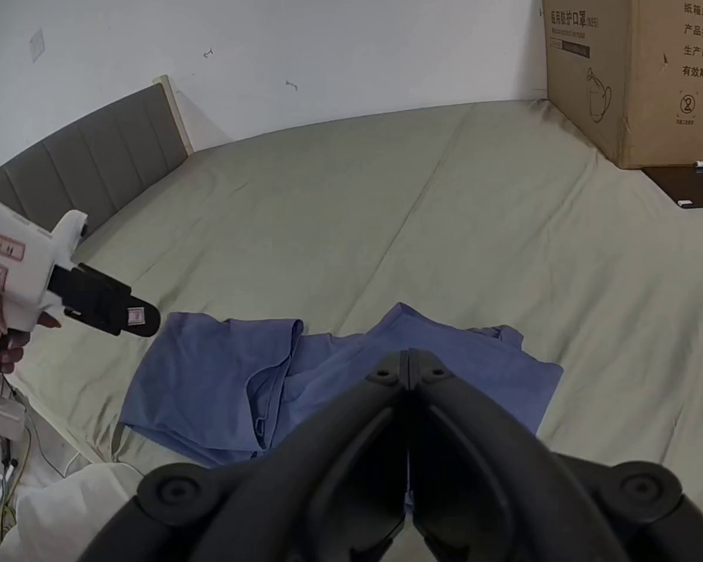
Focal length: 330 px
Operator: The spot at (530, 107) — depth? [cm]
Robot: around 83.9 cm
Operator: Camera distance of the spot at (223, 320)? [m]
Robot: around 0.446 m
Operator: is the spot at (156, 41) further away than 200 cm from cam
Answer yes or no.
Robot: no
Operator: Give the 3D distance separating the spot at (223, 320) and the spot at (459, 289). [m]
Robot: around 0.313 m
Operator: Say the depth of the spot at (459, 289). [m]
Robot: around 0.387 m
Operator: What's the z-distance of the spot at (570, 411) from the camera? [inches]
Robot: around 9.5 in
